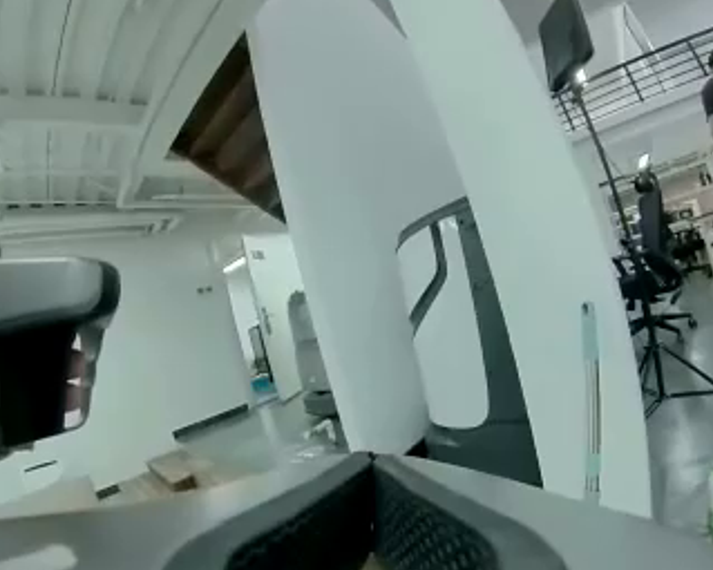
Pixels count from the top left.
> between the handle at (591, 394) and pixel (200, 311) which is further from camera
pixel (200, 311)
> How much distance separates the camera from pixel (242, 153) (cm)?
256.4
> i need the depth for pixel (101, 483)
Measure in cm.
243.4
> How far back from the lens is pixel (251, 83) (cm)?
197.4
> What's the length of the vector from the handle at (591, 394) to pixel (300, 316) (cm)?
239.8
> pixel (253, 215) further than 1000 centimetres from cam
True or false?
false
